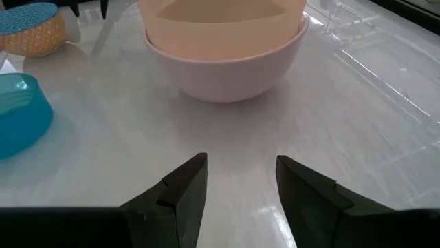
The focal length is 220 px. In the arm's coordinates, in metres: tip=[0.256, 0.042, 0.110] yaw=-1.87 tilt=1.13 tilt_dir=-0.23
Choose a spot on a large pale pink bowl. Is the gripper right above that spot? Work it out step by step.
Large pale pink bowl: pixel (227, 76)
Going straight down, the gripper lands at: (249, 232)
Offset right in the picture: about -0.008 m
Offset up in the picture: about 0.115 m
Picture right, in the arm's axes = (cos(yaw), sin(yaw)) = (cos(-1.87), sin(-1.87)) = (-0.295, -0.956)
Picture up, in the arm's axes = (-sin(yaw), cos(yaw)) = (0.956, -0.295)
Move = offset right * picture right + offset up * picture up = -0.008 * (-0.295, -0.956) + 0.115 * (0.956, -0.295) = (0.112, -0.026) m
Target = tip + move = (0.256, 0.042) + (0.112, -0.026) = (0.368, 0.016) m
Distance to move = sqrt(0.112^2 + (-0.026)^2) = 0.115 m
Lined up (within 0.02 m)? 0.115 >= 0.02, so no
